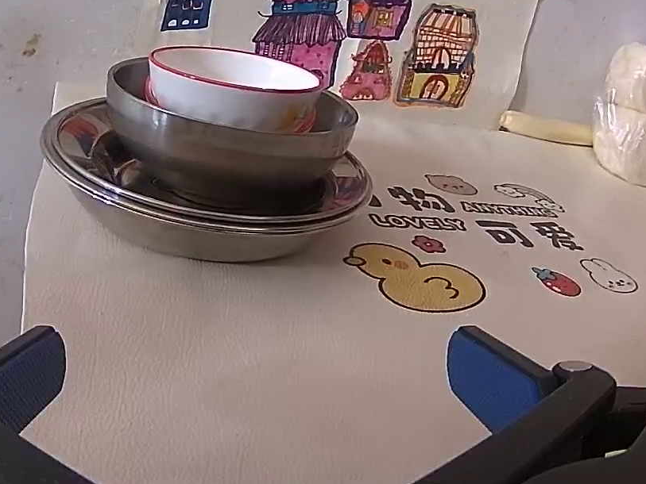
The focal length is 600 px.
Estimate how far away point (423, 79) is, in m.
0.54
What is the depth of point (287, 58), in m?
0.50
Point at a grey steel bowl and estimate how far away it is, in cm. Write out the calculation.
Position in the image: (220, 167)
Endpoints: (110, 118), (337, 162)
Span in the image = sqrt((337 - 110)**2 + (162 - 118)**2) = 231 px
Real span ~ 10.7 cm
Depth = focal length * real span / span in the image = 600 * 10.7 / 231 = 27.8 cm
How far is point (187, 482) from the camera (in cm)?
14.9
